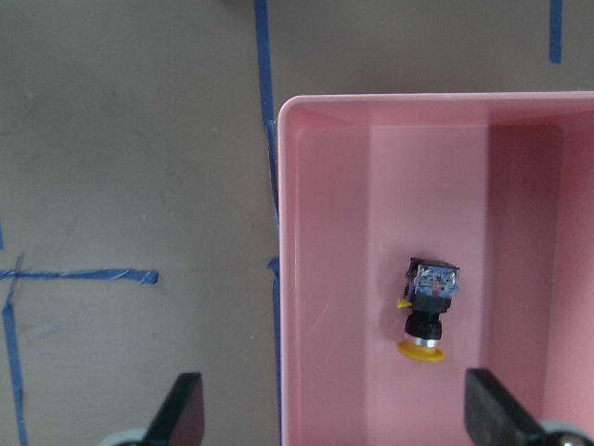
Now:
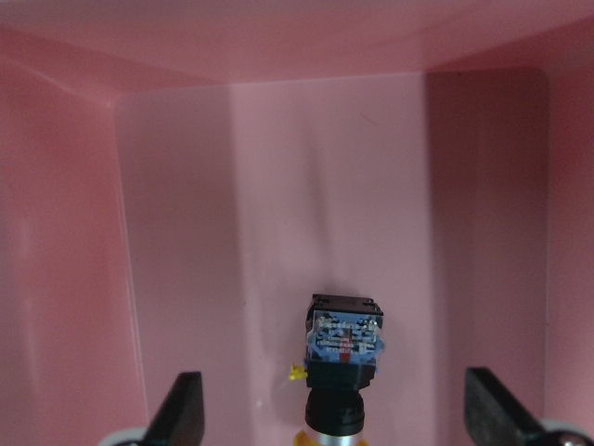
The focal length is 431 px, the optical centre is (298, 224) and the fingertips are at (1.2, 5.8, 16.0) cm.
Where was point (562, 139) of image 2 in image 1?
[570, 170]
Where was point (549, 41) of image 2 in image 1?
[566, 114]
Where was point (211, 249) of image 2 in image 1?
[349, 227]
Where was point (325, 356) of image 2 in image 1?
[423, 292]
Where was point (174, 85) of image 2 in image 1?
[337, 125]
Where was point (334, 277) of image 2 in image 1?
[424, 247]
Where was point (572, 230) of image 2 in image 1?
[571, 225]
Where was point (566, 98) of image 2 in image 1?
[574, 146]
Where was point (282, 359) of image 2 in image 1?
[388, 296]
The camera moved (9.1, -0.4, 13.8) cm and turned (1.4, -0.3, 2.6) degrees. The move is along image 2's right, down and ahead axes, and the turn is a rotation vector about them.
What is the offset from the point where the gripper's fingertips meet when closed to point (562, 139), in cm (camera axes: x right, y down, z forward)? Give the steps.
Match in image 1: (570, 170)
Lens distortion: small
Corrected for the turn = (570, 170) rotated by (-1.4, 0.3, -2.6) degrees = (570, 168)
Parallax in y = 168 - 139 = 29 px
Pixels from centre = 168 - 224 = -56 px
Depth = (focal length × move down - pixels from centre × move ahead) / parallax = (431 × (-0.4) - (-56) × 13.8) / 29 = (-172.4 - (-772.8)) / 29 = 600.4 / 29 = 20.7 cm
Right of the camera = (x - centre x) × depth / focal length = (562 - 298) × 20.7 / 431 = 12.7 cm
Down from the camera = (y - centre y) × depth / focal length = (139 - 224) × 20.7 / 431 = -4.1 cm
Offset = (right, down, depth) - fingertips = (12.7, -4.1, 20.7) - (1.2, 5.8, 16.0) = (11.5, -9.9, 4.7) cm
Between the fingers? no
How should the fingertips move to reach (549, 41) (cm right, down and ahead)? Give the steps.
Match in image 1: (566, 114)
Lens distortion: small
Corrected for the turn = (566, 114) rotated by (-1.4, 0.3, -2.6) degrees = (562, 113)
Parallax in y = 113 - 41 = 72 px
Pixels from centre = 113 - 224 = -111 px
Depth = (focal length × move down - pixels from centre × move ahead) / parallax = (431 × (-0.4) - (-111) × 13.8) / 72 = (-172.4 - (-1531.8)) / 72 = 1359.4 / 72 = 18.9 cm
Right of the camera = (x - centre x) × depth / focal length = (549 - 298) × 18.9 / 431 = 11.0 cm
Down from the camera = (y - centre y) × depth / focal length = (41 - 224) × 18.9 / 431 = -8.0 cm
Offset = (right, down, depth) - fingertips = (11.0, -8.0, 18.9) - (1.2, 5.8, 16.0) = (9.8, -13.8, 2.9) cm
Between the fingers? no
